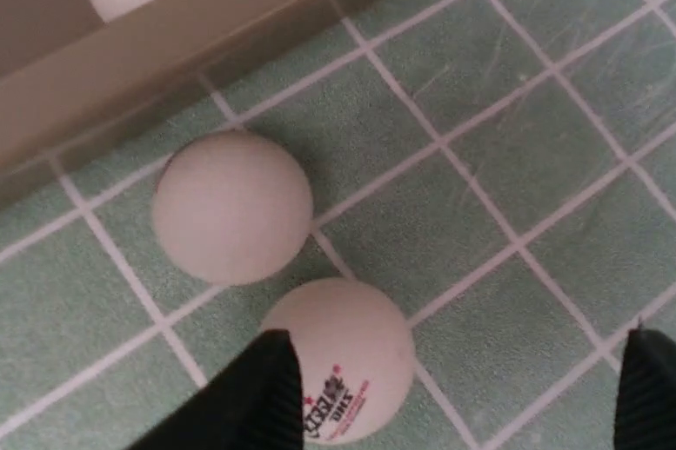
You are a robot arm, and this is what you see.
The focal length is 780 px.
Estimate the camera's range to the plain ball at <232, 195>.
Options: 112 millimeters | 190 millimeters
190 millimeters

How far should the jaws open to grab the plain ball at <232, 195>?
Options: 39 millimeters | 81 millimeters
39 millimeters

